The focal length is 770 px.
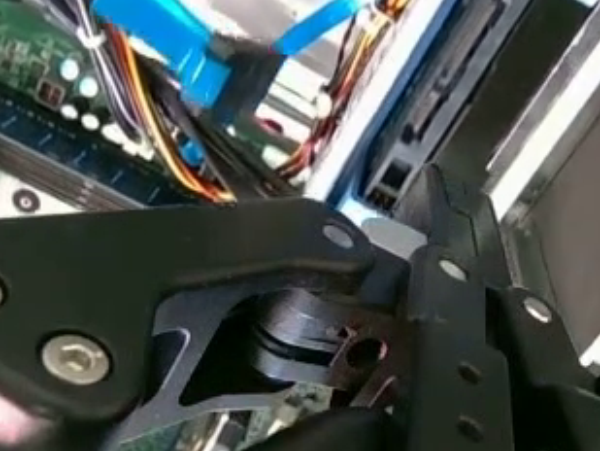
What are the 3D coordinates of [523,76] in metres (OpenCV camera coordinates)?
(0.050, -0.033, 0.170)

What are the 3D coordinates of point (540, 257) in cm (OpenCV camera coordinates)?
(9.7, 1.3, 30.1)

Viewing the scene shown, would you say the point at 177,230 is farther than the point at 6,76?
No

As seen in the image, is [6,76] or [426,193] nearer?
[426,193]

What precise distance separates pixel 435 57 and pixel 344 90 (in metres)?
0.08

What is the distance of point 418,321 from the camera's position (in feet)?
0.33

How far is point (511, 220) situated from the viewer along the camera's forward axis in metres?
0.34

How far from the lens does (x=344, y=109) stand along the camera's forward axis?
26.0 centimetres

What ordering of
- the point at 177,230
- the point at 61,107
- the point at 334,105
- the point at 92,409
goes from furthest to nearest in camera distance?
the point at 61,107 → the point at 334,105 → the point at 177,230 → the point at 92,409

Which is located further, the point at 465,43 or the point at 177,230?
the point at 465,43

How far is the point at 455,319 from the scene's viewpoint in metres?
0.11

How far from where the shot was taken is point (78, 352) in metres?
0.08

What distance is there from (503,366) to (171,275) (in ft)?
0.14

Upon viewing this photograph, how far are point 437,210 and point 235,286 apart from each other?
58mm

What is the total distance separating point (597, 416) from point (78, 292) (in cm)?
6.5

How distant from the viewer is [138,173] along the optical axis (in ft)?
1.10

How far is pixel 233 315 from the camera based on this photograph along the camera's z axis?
0.12 m

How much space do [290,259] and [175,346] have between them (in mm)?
19

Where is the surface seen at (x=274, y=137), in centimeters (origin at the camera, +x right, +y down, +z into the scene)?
(-0.9, -3.3, 29.2)

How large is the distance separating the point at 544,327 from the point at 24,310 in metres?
0.08

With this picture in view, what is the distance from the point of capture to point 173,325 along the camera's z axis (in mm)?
95

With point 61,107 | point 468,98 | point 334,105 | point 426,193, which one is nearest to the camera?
point 426,193

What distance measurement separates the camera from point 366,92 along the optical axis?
0.18 m
